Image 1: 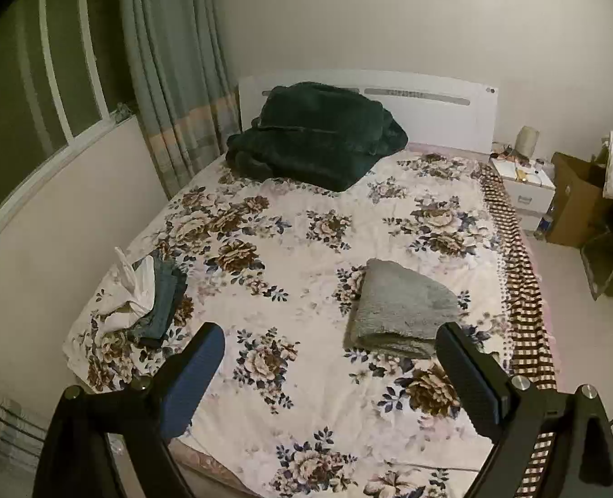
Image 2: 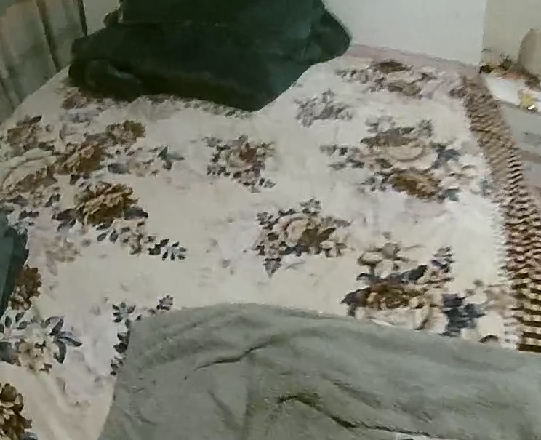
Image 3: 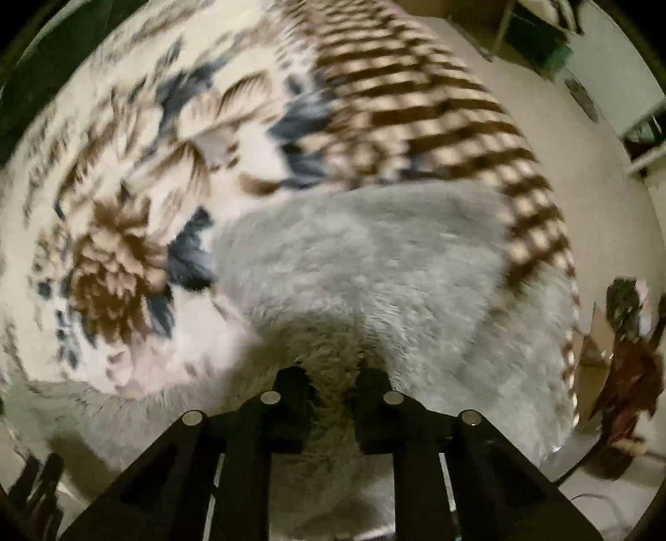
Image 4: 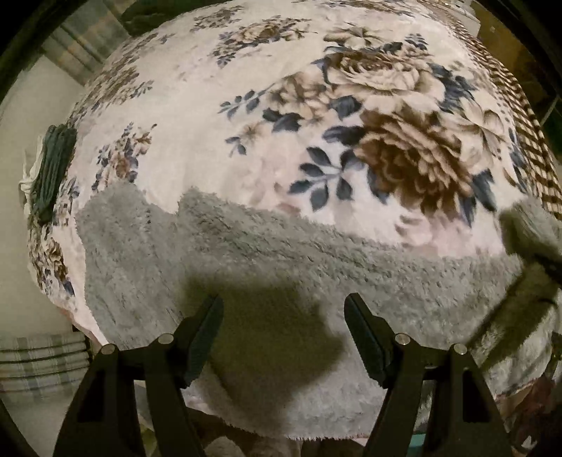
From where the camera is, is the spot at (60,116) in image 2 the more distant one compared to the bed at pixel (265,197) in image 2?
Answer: Yes.
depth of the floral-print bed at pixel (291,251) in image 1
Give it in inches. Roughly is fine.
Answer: Roughly 42 in.
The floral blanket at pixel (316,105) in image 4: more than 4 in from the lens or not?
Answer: Yes.
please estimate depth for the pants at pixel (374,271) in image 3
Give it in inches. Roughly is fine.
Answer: It's about 6 in away.
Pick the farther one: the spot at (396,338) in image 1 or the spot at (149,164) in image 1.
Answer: It's the spot at (149,164) in image 1.
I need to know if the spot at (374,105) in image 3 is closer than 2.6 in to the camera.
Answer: No.
